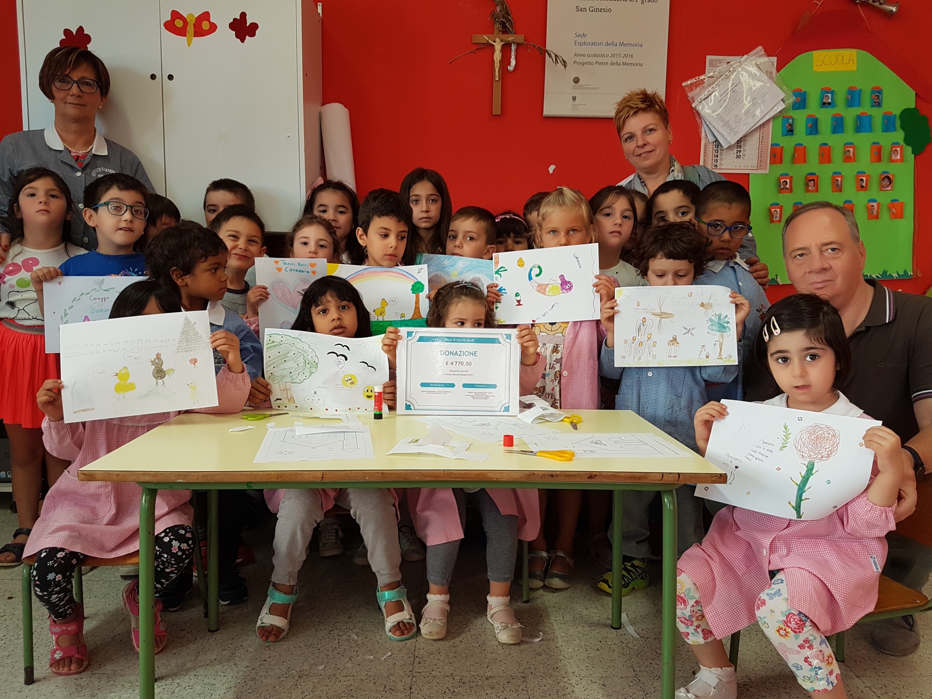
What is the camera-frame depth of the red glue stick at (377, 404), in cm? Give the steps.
Edges: (378, 386), (378, 419)
Physical span parallel to the image plane ≈ 10.3 cm
Span in pixels = 419 - 386 = 33 px
Focal length ≈ 640 px
Depth = focal length × physical span / span in pixels = 640 × 10.3 / 33 = 199.8 cm
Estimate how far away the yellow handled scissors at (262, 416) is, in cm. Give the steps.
Edges: (241, 417), (287, 413)
Physical span parallel to the image plane ≈ 13.8 cm
Span in pixels = √((287 - 241)² + (417 - 413)²) = 46 px
Depth = focal length × physical span / span in pixels = 640 × 13.8 / 46 = 192.0 cm
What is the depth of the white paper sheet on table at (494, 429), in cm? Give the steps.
Edges: (416, 419), (555, 432)
Physical span parallel to the image plane ≈ 40.4 cm
Span in pixels = √((555 - 416)² + (432 - 419)²) = 140 px
Depth = focal length × physical span / span in pixels = 640 × 40.4 / 140 = 184.7 cm
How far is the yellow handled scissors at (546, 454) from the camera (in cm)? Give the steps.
Edges: (503, 452), (574, 453)
Physical span parallel to the image plane ≈ 17.4 cm
Span in pixels = √((574 - 503)² + (453 - 452)²) = 71 px
Depth = focal length × physical span / span in pixels = 640 × 17.4 / 71 = 156.8 cm
